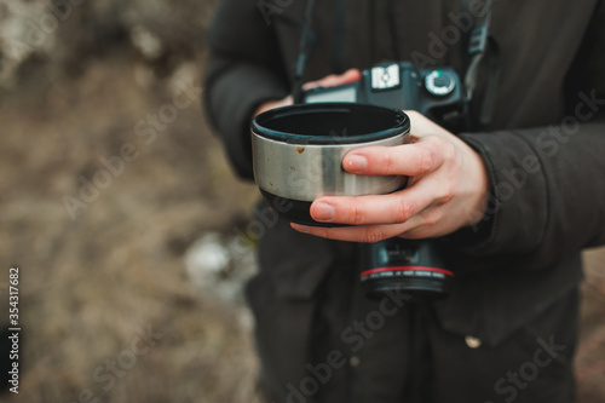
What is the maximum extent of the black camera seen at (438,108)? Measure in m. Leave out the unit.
0.181
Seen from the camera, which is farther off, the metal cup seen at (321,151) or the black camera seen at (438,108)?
black camera
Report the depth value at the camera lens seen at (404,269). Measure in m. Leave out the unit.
0.495
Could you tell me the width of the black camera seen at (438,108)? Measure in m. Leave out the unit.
0.124
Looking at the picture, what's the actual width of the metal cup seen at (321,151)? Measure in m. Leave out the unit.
0.101
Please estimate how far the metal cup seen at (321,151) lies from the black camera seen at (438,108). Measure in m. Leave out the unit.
0.152
